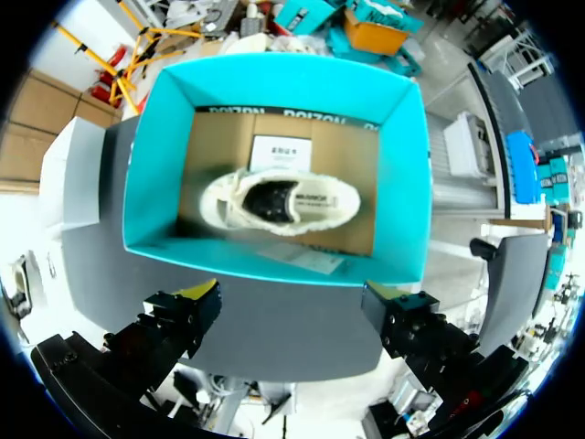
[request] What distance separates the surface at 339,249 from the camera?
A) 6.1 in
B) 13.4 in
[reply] B)
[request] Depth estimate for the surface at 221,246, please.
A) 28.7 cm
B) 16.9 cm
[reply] A)
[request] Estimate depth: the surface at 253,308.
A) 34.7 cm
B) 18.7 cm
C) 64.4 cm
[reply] A)
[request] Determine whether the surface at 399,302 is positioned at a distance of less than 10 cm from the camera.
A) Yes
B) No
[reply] A)
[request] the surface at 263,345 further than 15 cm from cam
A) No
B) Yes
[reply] B)
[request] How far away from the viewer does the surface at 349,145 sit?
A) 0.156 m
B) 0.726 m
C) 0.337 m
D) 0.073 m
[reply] C)
